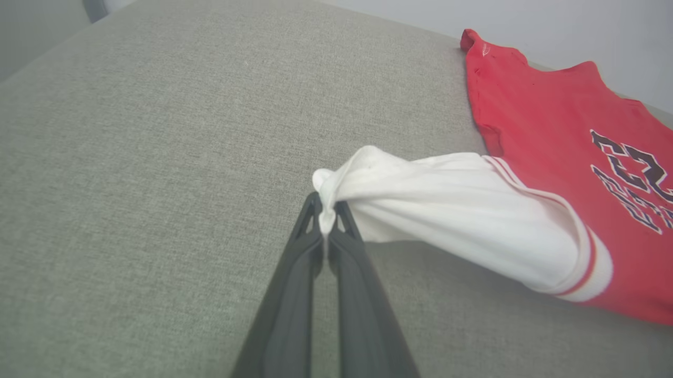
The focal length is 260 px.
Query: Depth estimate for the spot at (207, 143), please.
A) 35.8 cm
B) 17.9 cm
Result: B)
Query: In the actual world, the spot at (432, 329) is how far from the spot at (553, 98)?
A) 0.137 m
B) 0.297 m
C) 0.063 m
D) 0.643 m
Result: B)
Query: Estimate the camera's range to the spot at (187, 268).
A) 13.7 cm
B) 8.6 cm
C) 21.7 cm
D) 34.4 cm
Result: A)
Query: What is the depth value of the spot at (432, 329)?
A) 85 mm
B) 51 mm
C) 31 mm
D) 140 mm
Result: D)
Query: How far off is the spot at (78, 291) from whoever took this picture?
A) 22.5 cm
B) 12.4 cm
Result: B)
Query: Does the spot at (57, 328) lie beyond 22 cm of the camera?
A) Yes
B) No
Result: B)
